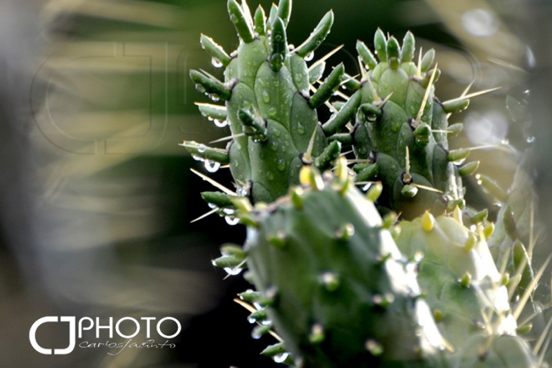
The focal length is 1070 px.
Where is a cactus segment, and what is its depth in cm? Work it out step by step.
Location: (407, 129)
Edge pixels: (379, 30), (435, 212)
Span in pixels = √((435 - 379)² + (212 - 30)²) = 190 px
True span ≈ 5.9 cm
Distance = focal length · true span / span in pixels = 1070 · 5.9 / 190 = 33.2 cm
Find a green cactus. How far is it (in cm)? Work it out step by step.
Location: (337, 280)
Edge pixels: (277, 201), (403, 366)
Span in pixels = √((403 - 277)² + (366 - 201)²) = 208 px
True span ≈ 5.4 cm
Distance = focal length · true span / span in pixels = 1070 · 5.4 / 208 = 27.8 cm
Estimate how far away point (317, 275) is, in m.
0.277
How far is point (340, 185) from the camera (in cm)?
28.0
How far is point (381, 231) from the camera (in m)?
0.283
